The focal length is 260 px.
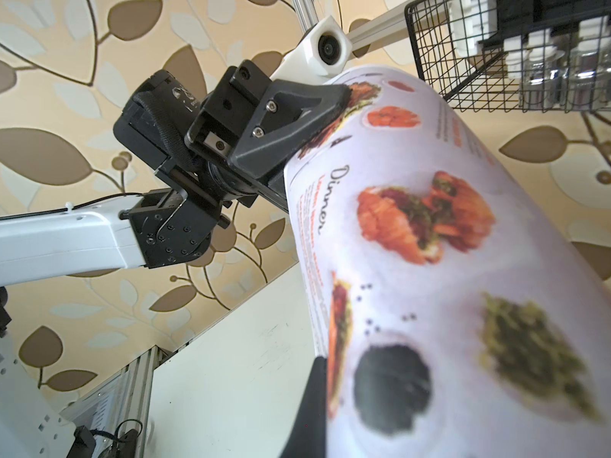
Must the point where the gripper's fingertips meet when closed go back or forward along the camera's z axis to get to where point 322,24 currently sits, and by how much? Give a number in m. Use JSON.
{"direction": "forward", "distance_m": 0.073}

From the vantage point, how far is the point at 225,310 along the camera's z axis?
0.782m

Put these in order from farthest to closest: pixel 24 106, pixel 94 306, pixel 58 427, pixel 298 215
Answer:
1. pixel 94 306
2. pixel 24 106
3. pixel 58 427
4. pixel 298 215

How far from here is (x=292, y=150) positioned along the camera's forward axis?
14.1 centimetres

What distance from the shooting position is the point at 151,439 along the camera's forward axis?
522 mm

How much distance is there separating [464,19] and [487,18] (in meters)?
0.016

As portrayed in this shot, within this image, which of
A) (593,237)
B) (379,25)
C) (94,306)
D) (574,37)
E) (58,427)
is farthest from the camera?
(94,306)

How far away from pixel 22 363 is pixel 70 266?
594 millimetres

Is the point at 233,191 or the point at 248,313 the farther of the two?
the point at 248,313

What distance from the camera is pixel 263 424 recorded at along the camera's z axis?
1.429ft

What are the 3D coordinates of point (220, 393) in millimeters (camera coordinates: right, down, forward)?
(-165, 302, 527)

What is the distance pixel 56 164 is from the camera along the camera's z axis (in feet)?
1.857

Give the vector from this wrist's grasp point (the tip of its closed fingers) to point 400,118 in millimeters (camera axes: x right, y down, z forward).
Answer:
(31, -91, 6)

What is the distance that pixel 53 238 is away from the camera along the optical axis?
0.256m

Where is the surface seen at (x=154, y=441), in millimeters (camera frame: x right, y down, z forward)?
(-282, 373, 517)

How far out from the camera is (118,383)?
67.8 cm

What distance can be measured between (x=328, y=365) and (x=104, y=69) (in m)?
0.720

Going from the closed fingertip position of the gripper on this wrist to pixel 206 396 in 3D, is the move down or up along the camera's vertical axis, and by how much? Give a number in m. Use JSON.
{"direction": "down", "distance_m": 0.263}

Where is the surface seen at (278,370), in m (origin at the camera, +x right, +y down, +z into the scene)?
(-0.048, 0.251, 0.498)

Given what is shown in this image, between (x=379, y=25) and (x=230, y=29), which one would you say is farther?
(x=230, y=29)

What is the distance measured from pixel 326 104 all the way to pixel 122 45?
2.114 feet

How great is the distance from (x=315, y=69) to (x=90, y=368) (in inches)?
33.55

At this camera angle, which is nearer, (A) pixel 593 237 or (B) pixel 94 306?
(A) pixel 593 237

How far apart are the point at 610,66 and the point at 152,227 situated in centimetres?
34.1

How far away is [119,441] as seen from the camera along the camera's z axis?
19.96 inches

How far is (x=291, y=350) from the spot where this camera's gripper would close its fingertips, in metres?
0.459

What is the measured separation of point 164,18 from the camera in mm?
563
